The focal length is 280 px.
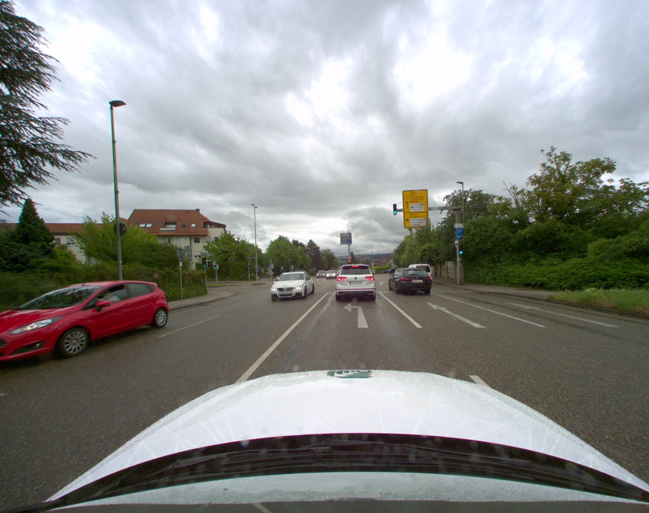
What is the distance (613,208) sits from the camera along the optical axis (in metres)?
16.3

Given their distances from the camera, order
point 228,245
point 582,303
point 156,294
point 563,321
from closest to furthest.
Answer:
1. point 563,321
2. point 156,294
3. point 582,303
4. point 228,245

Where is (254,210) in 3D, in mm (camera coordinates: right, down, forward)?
(-9088, -5992, 37688)

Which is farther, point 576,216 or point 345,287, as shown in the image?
point 576,216

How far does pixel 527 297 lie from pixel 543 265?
5.87 metres

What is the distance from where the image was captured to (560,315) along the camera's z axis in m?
7.48

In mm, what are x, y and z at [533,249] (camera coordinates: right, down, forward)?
(14610, -500, 18181)

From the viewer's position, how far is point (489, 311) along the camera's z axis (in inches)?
341

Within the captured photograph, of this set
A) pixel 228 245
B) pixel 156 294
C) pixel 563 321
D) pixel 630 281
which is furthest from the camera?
pixel 228 245

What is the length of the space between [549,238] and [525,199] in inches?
172

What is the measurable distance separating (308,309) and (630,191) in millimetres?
21001

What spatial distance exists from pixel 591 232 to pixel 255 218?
33897 mm

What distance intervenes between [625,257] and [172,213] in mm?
65878

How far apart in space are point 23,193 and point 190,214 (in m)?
52.1

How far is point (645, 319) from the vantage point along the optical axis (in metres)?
6.79

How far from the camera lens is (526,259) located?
1795 cm

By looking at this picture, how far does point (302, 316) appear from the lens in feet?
28.3

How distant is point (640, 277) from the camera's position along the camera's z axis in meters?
11.5

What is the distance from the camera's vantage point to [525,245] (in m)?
18.5

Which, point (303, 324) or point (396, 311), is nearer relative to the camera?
point (303, 324)

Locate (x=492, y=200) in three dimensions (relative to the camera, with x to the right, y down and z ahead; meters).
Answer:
(14.23, -4.68, 22.44)

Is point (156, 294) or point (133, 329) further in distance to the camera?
point (156, 294)

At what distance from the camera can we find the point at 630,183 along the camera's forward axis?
15444 mm
